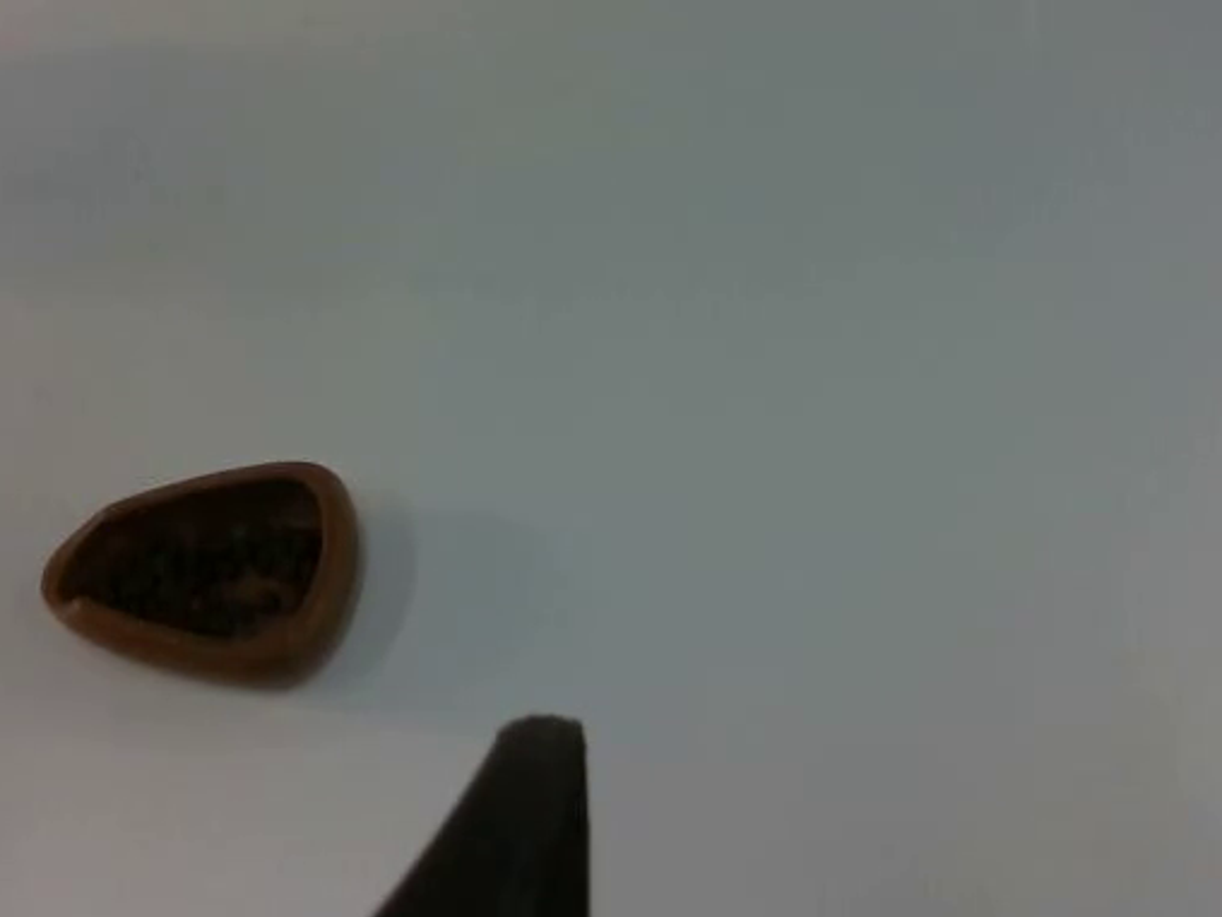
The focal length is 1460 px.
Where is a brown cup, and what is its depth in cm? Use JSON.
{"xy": [289, 497], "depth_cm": 46.6}
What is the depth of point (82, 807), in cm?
42.0
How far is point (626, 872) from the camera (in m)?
0.401
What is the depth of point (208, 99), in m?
0.630
